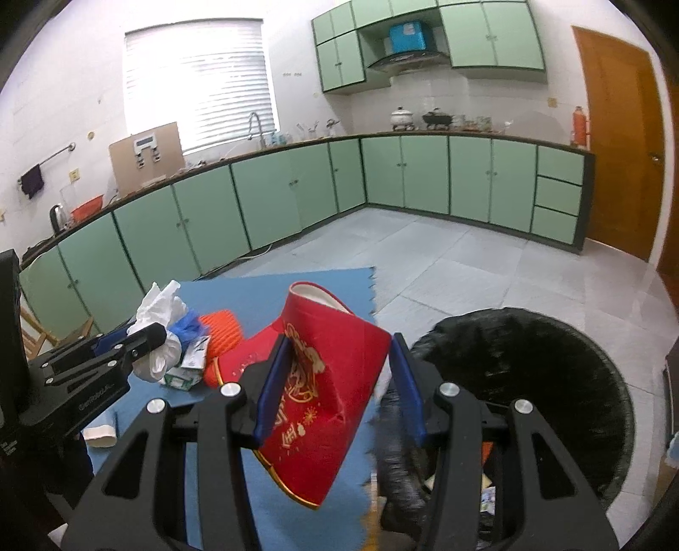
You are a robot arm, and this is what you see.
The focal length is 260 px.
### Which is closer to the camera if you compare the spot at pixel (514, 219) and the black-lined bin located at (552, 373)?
The black-lined bin located at (552, 373)

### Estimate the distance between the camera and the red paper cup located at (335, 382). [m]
0.09 m

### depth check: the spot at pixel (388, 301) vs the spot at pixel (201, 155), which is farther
The spot at pixel (201, 155)

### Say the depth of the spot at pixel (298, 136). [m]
2.32 m

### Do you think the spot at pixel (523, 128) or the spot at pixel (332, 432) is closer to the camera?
The spot at pixel (332, 432)

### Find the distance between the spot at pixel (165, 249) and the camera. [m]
1.38 m

